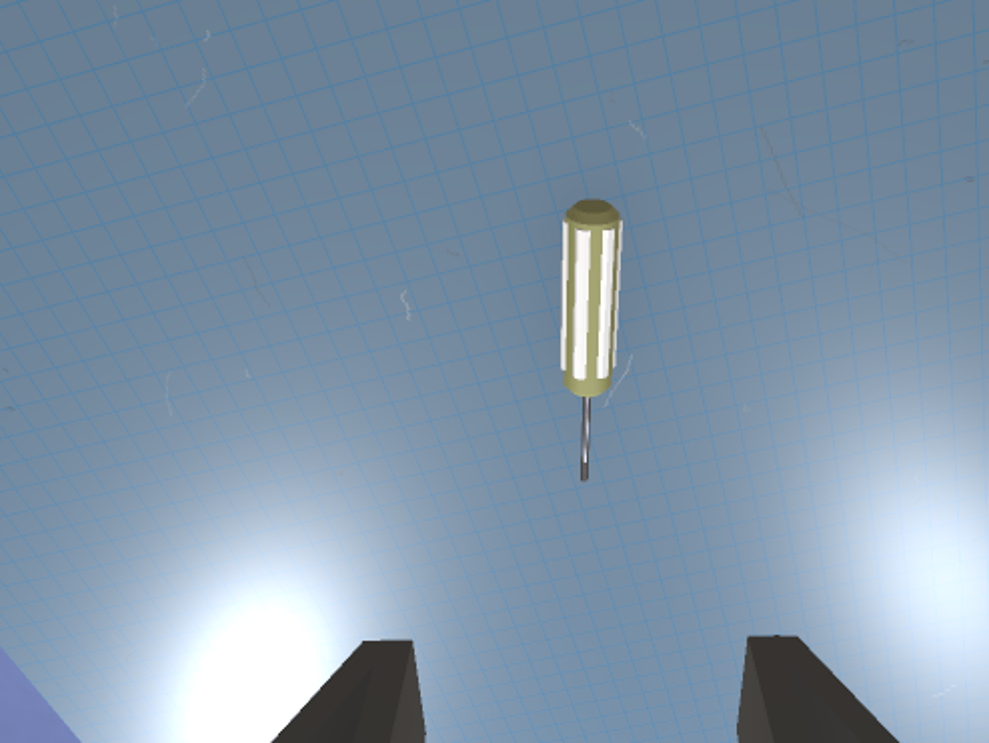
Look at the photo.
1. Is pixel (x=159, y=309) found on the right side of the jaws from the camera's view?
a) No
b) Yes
a
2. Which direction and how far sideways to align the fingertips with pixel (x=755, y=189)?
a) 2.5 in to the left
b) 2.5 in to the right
b
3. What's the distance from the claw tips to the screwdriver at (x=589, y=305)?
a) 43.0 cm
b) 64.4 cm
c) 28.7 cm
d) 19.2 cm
c
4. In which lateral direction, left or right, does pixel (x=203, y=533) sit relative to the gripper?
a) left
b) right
a
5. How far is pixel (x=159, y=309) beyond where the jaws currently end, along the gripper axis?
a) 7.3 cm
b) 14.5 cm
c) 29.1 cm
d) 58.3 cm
c
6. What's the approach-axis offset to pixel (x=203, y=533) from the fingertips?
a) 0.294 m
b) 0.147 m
a
